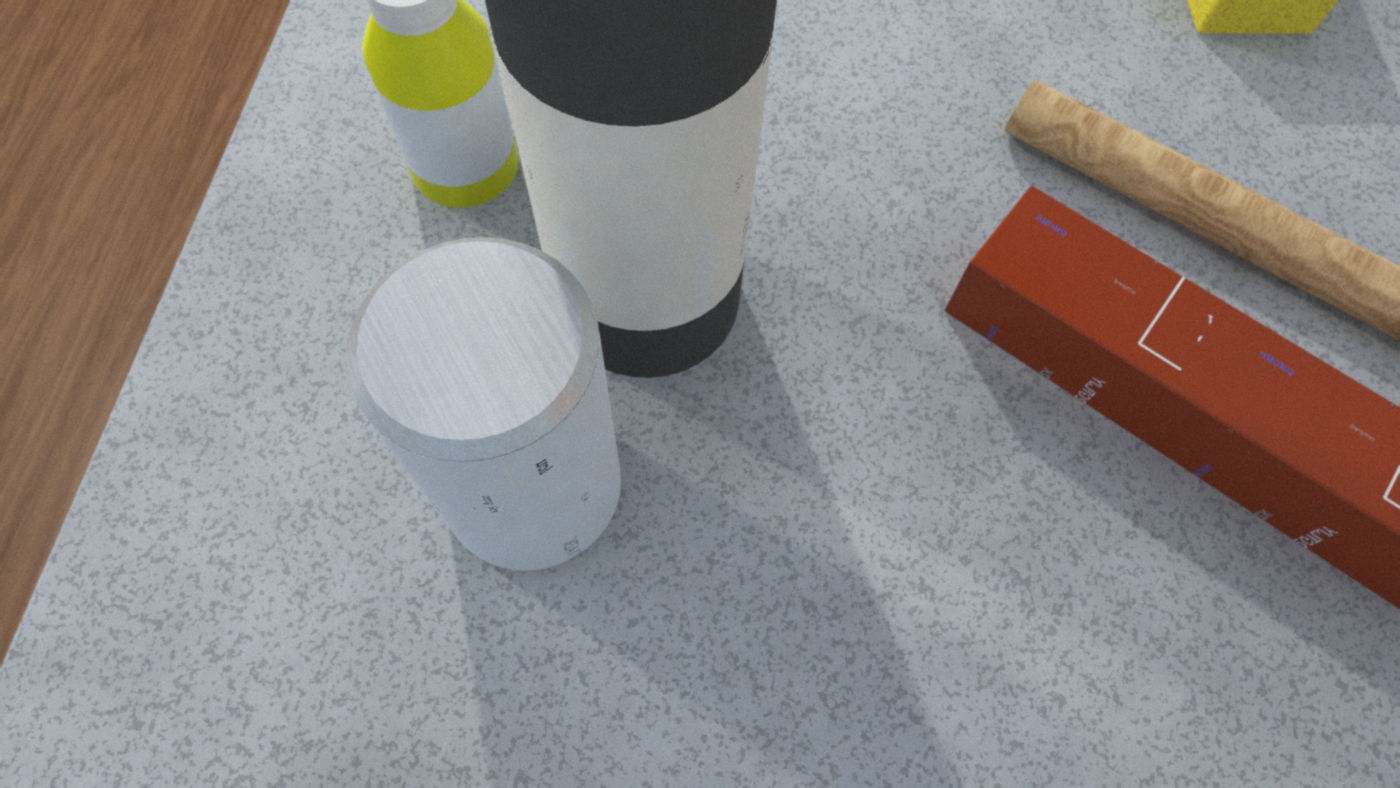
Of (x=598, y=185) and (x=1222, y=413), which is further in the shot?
(x=1222, y=413)

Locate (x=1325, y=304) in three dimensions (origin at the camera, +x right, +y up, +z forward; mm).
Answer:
(262, 38, 402)

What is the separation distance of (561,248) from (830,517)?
0.460 ft

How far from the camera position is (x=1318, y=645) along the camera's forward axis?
0.343m

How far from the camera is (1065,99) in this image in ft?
1.348

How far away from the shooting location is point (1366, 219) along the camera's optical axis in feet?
1.378

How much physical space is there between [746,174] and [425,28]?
0.426ft

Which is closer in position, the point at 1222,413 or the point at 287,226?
the point at 1222,413

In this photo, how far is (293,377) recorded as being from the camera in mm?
376

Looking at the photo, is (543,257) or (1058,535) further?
(1058,535)

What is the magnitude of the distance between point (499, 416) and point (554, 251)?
3.78 inches

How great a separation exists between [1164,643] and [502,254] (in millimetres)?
266

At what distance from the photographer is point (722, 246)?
0.314 m

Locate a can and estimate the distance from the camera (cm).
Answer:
(492, 397), 24.2 cm

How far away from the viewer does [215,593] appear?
34.1cm

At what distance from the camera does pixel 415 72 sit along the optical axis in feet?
1.120

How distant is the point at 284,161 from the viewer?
418 mm

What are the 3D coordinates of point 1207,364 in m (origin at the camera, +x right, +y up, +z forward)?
(0.182, 0.011, 0.345)
